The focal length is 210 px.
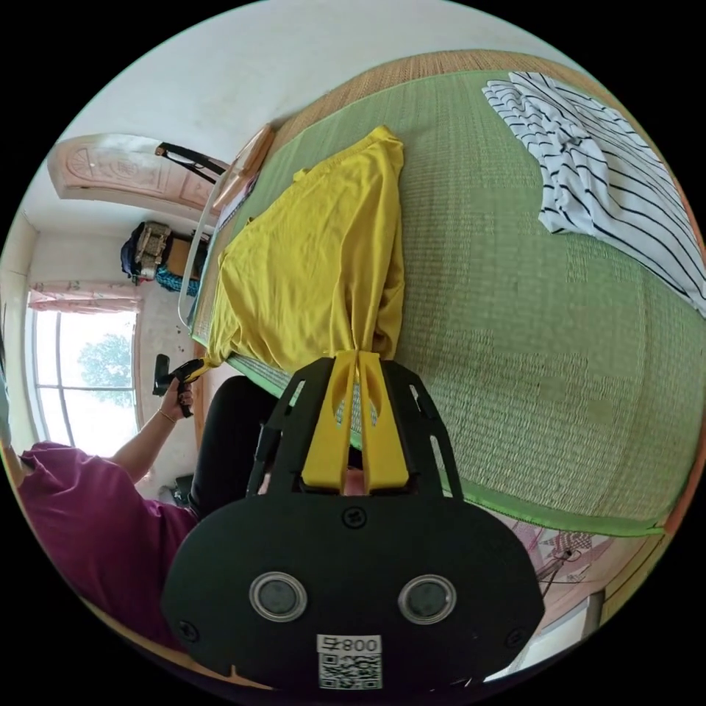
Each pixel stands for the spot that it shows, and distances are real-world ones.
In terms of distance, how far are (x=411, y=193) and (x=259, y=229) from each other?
15.23 inches

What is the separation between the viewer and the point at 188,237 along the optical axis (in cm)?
157.4

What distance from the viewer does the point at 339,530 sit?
0.136 feet

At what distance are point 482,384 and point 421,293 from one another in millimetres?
106

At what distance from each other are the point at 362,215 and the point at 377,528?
268 millimetres

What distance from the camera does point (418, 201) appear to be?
202 millimetres

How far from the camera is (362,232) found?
210mm

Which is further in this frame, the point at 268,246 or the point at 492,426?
the point at 268,246

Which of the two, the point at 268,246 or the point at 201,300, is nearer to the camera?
the point at 268,246

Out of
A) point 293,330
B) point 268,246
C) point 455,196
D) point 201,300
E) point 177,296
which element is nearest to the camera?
point 455,196

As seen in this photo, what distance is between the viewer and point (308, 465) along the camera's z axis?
0.06m

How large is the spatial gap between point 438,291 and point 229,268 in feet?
1.93

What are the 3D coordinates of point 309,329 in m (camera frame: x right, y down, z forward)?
(-0.063, -0.039, 0.270)

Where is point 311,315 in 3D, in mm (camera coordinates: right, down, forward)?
(-60, -57, 271)

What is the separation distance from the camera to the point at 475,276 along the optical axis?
166mm

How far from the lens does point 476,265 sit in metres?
0.17

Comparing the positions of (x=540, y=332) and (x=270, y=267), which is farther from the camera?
(x=270, y=267)

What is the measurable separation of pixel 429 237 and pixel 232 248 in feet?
1.97

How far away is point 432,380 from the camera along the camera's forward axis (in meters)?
0.18

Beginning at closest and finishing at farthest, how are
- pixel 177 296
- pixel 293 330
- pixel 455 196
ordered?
pixel 455 196 < pixel 293 330 < pixel 177 296

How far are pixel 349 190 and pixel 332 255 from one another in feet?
0.37

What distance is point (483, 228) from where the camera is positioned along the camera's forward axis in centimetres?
15.9

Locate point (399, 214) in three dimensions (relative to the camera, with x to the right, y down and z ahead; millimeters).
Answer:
(51, -168, 205)
